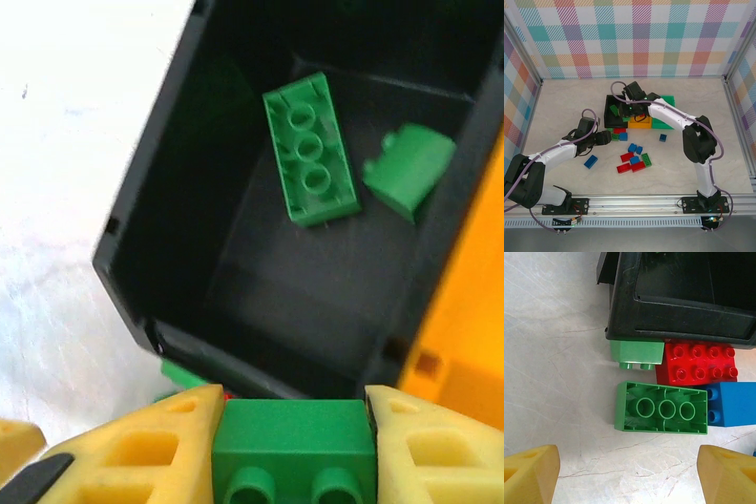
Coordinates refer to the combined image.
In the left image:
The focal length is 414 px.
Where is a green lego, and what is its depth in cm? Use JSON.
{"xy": [291, 429], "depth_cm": 7.2}
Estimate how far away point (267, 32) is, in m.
0.189
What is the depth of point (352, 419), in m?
0.074
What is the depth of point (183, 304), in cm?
20.9
